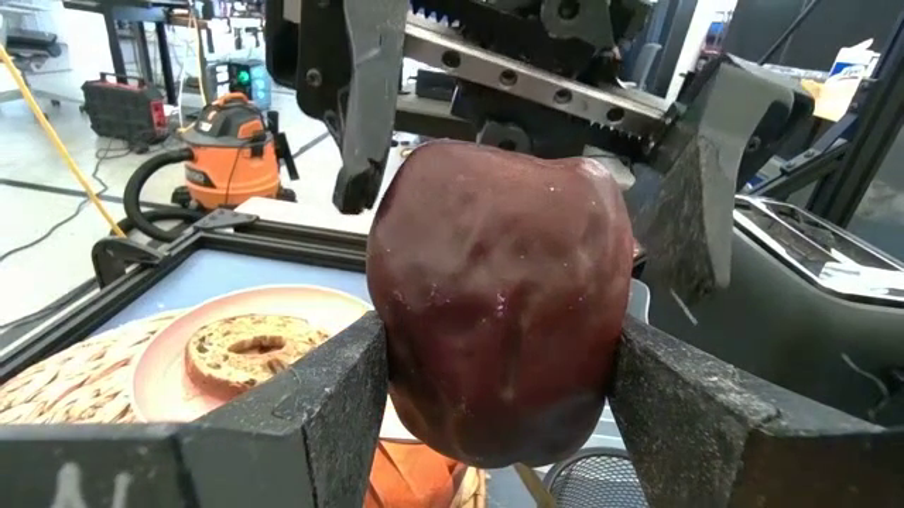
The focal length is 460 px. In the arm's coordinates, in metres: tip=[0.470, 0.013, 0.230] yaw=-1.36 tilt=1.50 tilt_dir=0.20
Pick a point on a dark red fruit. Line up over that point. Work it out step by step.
Dark red fruit: at (500, 244)
Going straight down, the gripper lands at: (497, 337)
Error right in the picture ~ -0.004 m
Error up in the picture ~ -0.011 m (as if seen from straight overhead; perspective puts the point's pixel above the landing spot)
Picture right, in the arm's axes = (cos(yaw), sin(yaw)) = (cos(-1.36), sin(-1.36)) = (0.209, -0.978)
Picture up, in the arm's axes = (-sin(yaw), cos(yaw)) = (0.978, 0.209)
Move = error right * picture right + error up * picture up = -0.004 * (0.209, -0.978) + (-0.011) * (0.978, 0.209) = (-0.012, 0.002) m
Goal = tip + move = (0.470, 0.013) + (-0.012, 0.002) = (0.458, 0.015) m
Distance to move = sqrt((-0.012)**2 + 0.002**2) = 0.012 m
Lined up already (within 0.02 m)? 0.012 < 0.02, so yes
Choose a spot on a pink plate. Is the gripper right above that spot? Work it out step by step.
Pink plate: at (167, 397)
Going straight down, the gripper lands at: (497, 337)
Error right in the picture ~ -0.204 m
Error up in the picture ~ 0.174 m (as if seen from straight overhead; perspective puts the point's pixel below the landing spot)
Picture right, in the arm's axes = (cos(yaw), sin(yaw)) = (cos(-1.36), sin(-1.36)) = (0.209, -0.978)
Picture up, in the arm's axes = (-sin(yaw), cos(yaw)) = (0.978, 0.209)
Move = error right * picture right + error up * picture up = -0.204 * (0.209, -0.978) + 0.174 * (0.978, 0.209) = (0.128, 0.236) m
Goal = tip + move = (0.470, 0.013) + (0.128, 0.236) = (0.598, 0.249) m
Distance to move = sqrt(0.128**2 + 0.236**2) = 0.268 m
Lined up (within 0.02 m)? 0.268 >= 0.02, so no
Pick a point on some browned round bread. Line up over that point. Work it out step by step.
Browned round bread: at (246, 346)
Going straight down, the gripper lands at: (497, 337)
Error right in the picture ~ -0.166 m
Error up in the picture ~ 0.226 m
Picture right, in the arm's axes = (cos(yaw), sin(yaw)) = (cos(-1.36), sin(-1.36)) = (0.209, -0.978)
Picture up, in the arm's axes = (-sin(yaw), cos(yaw)) = (0.978, 0.209)
Move = error right * picture right + error up * picture up = -0.166 * (0.209, -0.978) + 0.226 * (0.978, 0.209) = (0.186, 0.210) m
Goal = tip + move = (0.470, 0.013) + (0.186, 0.210) = (0.656, 0.223) m
Distance to move = sqrt(0.186**2 + 0.210**2) = 0.281 m
Lined up already (within 0.02 m)? 0.281 >= 0.02, so no
